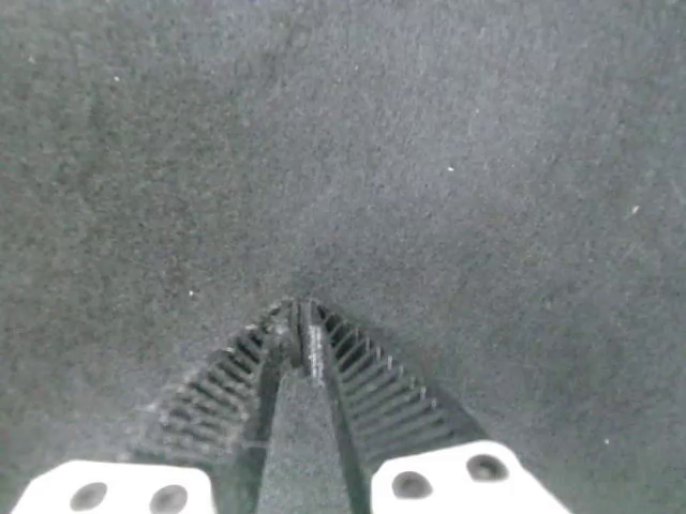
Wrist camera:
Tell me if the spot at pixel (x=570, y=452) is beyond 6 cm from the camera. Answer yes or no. yes
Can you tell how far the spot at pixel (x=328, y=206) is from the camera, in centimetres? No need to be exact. Somewhere near 12 cm.
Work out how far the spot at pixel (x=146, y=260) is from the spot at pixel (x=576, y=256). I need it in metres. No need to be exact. approx 0.11 m
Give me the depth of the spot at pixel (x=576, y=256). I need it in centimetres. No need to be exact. About 13 cm from the camera.
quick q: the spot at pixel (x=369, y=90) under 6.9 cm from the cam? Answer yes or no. no
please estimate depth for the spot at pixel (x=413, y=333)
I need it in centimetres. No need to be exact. Around 13 cm.
